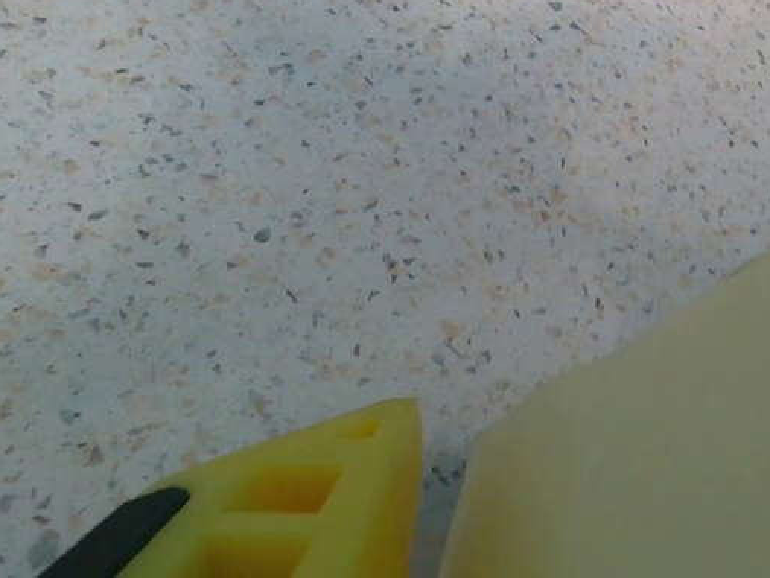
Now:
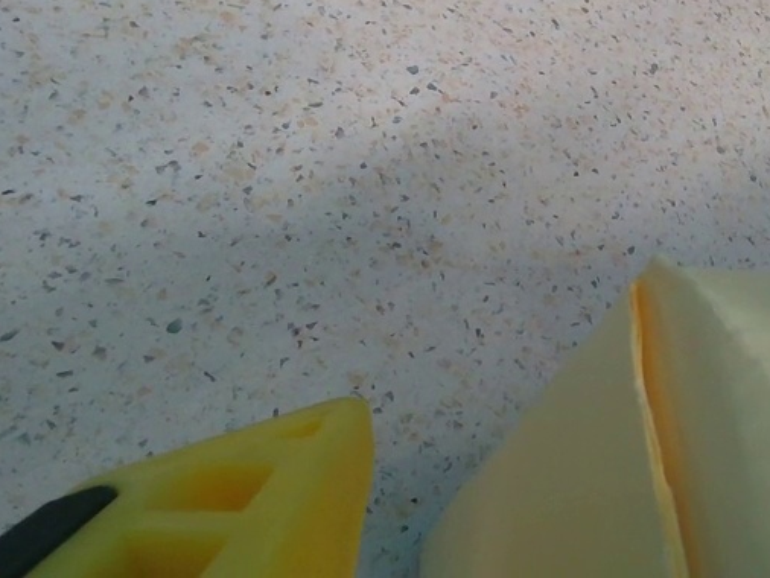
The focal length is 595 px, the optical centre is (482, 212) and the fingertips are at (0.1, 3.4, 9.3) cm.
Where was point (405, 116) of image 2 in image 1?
[541, 52]
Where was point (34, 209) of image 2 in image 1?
[143, 91]
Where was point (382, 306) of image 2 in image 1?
[491, 253]
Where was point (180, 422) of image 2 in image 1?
[253, 339]
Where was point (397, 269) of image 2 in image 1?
[513, 216]
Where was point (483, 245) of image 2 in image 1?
[614, 206]
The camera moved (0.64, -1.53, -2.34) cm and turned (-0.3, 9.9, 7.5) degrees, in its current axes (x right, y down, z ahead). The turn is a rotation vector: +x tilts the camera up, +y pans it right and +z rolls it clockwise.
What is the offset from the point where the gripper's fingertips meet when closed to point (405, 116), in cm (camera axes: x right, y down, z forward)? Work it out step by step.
Match in image 1: (541, 52)
Lens distortion: small
Without the rotation = (541, 52) rotated by (0.3, -9.9, -7.5) degrees = (417, 49)
Parallax in y = 49 - 116 = -67 px
Pixels from centre = 49 - 212 = -163 px
Depth = (focal length * move down - pixels from centre * move ahead) / parallax = (595 * (-1.53) - (-163) * (-2.34)) / (-67) = (-910.35 - 381.42) / (-67) = -1291.77 / (-67) = 19.3 cm
Right of the camera = (x - centre x) * depth / focal length = (405 - 482) * 19.3 / 595 = -2.5 cm
Down from the camera = (y - centre y) * depth / focal length = (116 - 212) * 19.3 / 595 = -3.1 cm
From the fingertips = (right, down, depth) - fingertips = (-2.5, -3.1, 19.3) - (0.1, 3.4, 9.3) = (-2.6, -6.5, 10.0) cm
Is that point where the fingertips would close? no
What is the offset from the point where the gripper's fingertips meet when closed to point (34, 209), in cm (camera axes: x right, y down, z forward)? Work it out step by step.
Match in image 1: (143, 91)
Lens distortion: small
Without the rotation = (143, 91) rotated by (0.3, -9.9, -7.5) degrees = (-26, 130)
Parallax in y = 130 - 209 = -79 px
Pixels from centre = 130 - 212 = -82 px
Depth = (focal length * move down - pixels from centre * move ahead) / parallax = (595 * (-1.53) - (-82) * (-2.34)) / (-79) = (-910.35 - 191.88) / (-79) = -1102.23 / (-79) = 14.0 cm
Right of the camera = (x - centre x) * depth / focal length = (34 - 482) * 14.0 / 595 = -10.5 cm
Down from the camera = (y - centre y) * depth / focal length = (209 - 212) * 14.0 / 595 = -0.1 cm
From the fingertips = (right, down, depth) - fingertips = (-10.5, -0.1, 14.0) - (0.1, 3.4, 9.3) = (-10.6, -3.5, 4.7) cm
Is that point where the fingertips would close? no
